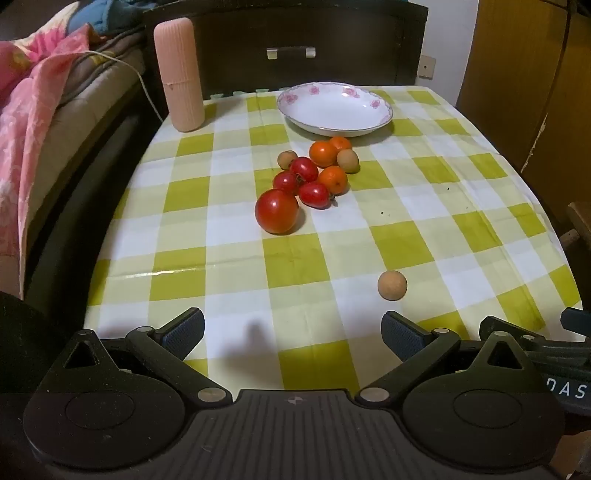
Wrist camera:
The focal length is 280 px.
From where the picture was taken, the plate at pixel (331,109) is about 42.0 cm away.
The estimated width of the large round red tomato at pixel (276,209) is 4.0 cm.
From the viewpoint of this photo, the red fruit at pixel (302,165) is 30.1 cm away.
